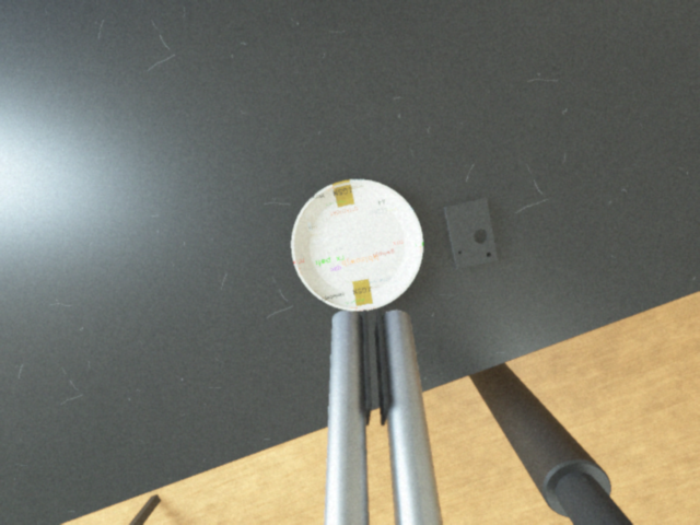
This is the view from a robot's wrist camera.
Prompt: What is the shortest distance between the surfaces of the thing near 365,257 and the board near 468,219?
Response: 4cm

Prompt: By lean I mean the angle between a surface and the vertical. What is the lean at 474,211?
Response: 90°

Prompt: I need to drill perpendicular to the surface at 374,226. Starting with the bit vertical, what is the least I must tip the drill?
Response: 0°

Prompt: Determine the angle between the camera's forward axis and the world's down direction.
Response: 9°

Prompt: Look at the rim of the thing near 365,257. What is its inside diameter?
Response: 16cm

